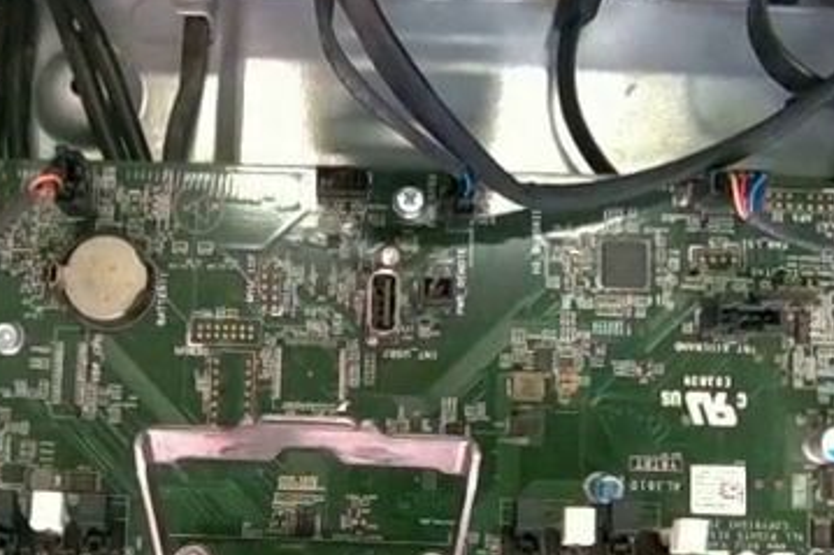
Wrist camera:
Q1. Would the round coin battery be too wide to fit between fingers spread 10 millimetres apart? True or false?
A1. True.

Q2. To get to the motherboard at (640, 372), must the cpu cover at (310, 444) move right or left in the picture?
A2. Right.

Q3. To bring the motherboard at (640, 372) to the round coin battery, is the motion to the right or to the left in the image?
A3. Left.

